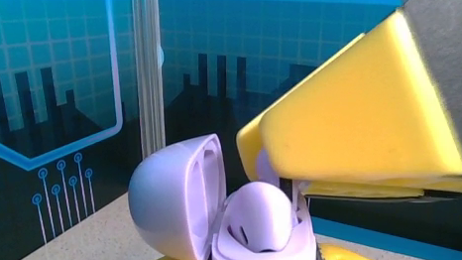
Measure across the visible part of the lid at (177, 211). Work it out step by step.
Actual size: about 2.4 cm
Edges: (174, 144), (180, 259)
Apparent size = sqrt((180 - 174)^2 + (259 - 144)^2) = 115 px
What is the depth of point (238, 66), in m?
0.755
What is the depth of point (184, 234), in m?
0.068
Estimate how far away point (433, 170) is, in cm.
7.2
